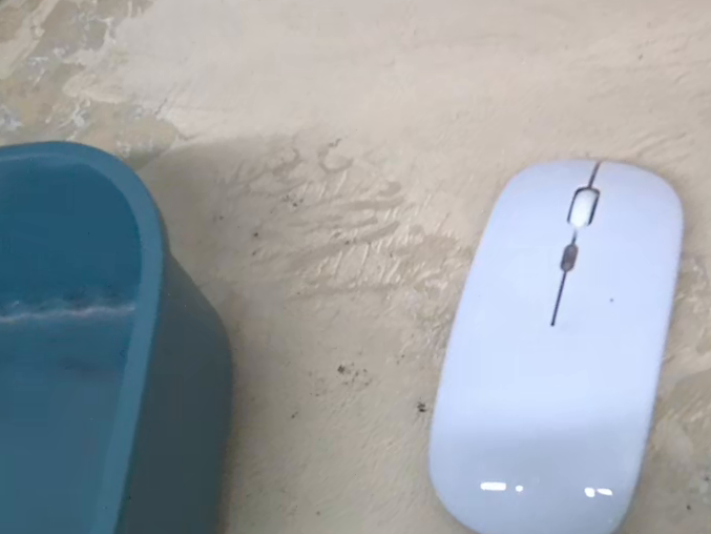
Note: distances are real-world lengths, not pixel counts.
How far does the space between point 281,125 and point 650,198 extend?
146mm

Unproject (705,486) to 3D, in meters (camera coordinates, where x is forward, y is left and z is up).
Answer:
(0.175, -0.094, -0.054)

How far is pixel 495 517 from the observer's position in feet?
0.575

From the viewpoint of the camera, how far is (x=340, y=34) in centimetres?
30.1

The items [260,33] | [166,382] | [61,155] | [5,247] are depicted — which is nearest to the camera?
[166,382]

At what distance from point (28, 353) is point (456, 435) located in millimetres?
166

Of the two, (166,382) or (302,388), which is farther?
(302,388)

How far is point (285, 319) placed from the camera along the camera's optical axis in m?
0.243

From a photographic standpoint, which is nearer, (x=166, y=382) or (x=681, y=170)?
(x=166, y=382)

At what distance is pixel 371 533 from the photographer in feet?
0.650

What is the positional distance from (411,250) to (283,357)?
0.177 feet

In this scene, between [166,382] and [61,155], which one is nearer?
[166,382]

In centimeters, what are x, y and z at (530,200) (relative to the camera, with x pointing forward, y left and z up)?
(21.1, -5.4, 1.8)

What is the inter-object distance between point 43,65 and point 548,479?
0.293 m

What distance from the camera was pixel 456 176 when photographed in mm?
249

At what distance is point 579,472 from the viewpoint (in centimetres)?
16.8

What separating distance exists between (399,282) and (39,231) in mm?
114

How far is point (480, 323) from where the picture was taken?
19.4 cm

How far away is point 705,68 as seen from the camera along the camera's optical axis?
23.8 centimetres

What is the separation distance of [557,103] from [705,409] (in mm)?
114

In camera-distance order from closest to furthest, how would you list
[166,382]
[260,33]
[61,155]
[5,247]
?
[166,382] < [61,155] < [5,247] < [260,33]

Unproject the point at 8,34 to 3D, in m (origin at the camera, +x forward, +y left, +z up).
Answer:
(0.372, 0.161, 0.101)

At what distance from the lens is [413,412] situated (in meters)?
0.212
